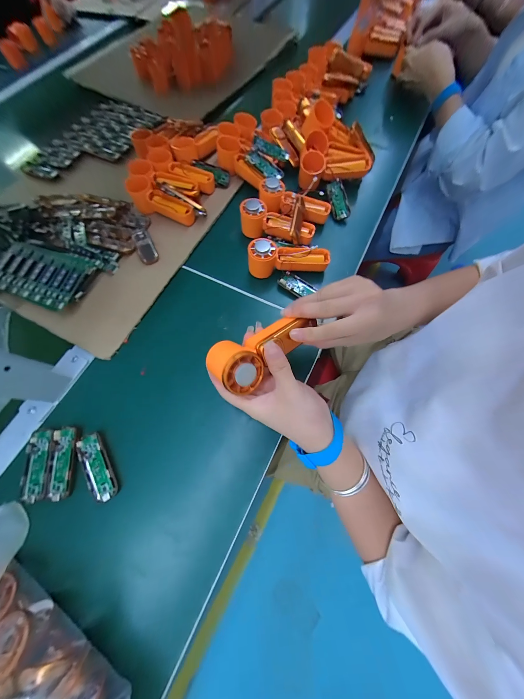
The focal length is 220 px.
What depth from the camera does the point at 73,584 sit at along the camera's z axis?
25.3cm

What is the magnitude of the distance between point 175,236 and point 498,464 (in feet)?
1.64

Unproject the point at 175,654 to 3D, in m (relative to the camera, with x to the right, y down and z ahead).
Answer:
(-0.096, 0.341, 0.248)

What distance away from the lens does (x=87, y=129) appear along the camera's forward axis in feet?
1.65

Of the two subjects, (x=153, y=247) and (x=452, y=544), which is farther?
(x=153, y=247)

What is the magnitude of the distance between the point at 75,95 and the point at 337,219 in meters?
0.86

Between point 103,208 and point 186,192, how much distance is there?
16.1cm

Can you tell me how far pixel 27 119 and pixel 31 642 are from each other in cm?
138.6

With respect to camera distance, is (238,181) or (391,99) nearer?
(238,181)

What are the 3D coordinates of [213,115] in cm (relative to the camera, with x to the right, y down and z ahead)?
(-12.2, -59.2, 56.0)

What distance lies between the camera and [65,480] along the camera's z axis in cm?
27.2

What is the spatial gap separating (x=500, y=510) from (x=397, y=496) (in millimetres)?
83

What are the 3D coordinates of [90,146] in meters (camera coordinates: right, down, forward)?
(-0.375, -0.442, 0.483)

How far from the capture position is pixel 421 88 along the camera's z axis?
19.60 inches

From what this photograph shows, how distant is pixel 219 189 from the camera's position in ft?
1.43

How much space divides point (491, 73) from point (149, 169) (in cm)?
77.8

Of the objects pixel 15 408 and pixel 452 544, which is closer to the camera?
pixel 452 544

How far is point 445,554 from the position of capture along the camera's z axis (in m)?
0.15

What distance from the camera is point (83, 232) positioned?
40.1cm

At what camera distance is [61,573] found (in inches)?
9.95

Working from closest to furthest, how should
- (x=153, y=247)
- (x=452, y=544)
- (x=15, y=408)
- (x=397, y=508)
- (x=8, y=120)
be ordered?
(x=452, y=544) → (x=397, y=508) → (x=15, y=408) → (x=153, y=247) → (x=8, y=120)

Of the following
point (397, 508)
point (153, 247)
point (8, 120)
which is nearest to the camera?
point (397, 508)

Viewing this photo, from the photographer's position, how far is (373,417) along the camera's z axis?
268 millimetres
